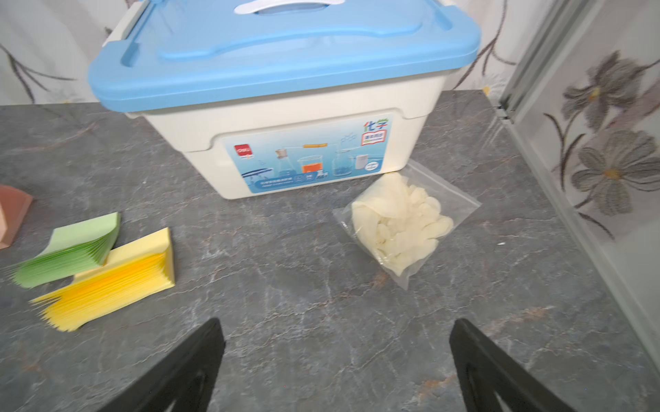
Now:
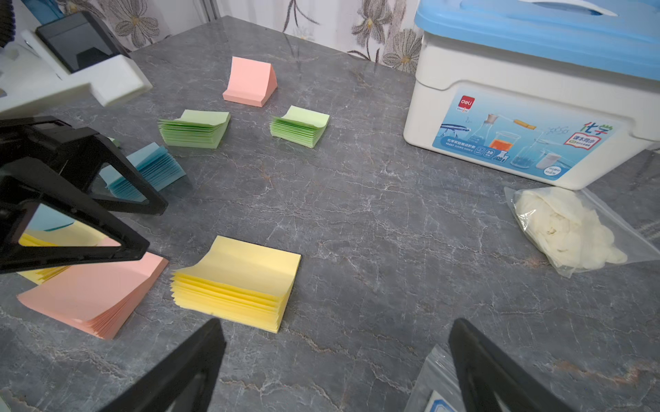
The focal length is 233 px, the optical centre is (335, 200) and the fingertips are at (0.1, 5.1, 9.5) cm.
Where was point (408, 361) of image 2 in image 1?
out of view
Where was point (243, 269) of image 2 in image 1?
out of view
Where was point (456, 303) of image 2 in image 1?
[315, 390]
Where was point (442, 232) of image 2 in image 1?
[287, 301]
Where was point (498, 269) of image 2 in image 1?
[351, 310]
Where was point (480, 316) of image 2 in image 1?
[342, 387]
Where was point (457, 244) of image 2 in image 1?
[304, 307]
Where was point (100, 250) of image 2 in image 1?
out of view
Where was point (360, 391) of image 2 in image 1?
out of view
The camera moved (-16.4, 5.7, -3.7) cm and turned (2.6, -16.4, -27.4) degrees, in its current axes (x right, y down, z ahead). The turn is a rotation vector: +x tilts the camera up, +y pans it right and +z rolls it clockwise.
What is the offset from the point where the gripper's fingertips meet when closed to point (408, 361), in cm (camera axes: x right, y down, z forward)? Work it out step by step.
Same point in image 1: out of view, so can't triangulate
Estimated depth: about 21.9 cm
Right of the camera: about 6.9 cm
Down from the camera: about 14.2 cm
From the fingertips = (right, down, depth) - fingertips = (6.9, 14.2, 21.9) - (0.1, 5.1, 9.5) = (6.8, 9.1, 12.4) cm
If I closed now, would that point be between the fingertips? no
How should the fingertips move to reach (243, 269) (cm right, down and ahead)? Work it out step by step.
Same point in image 1: out of view, so can't triangulate
Estimated depth: about 26.2 cm
Right of the camera: about -10.4 cm
Down from the camera: about 7.3 cm
From the fingertips = (right, down, depth) - fingertips = (-10.4, 7.3, 26.2) - (0.1, 5.1, 9.5) = (-10.5, 2.2, 16.7) cm
If I closed now, would that point be between the fingertips? no
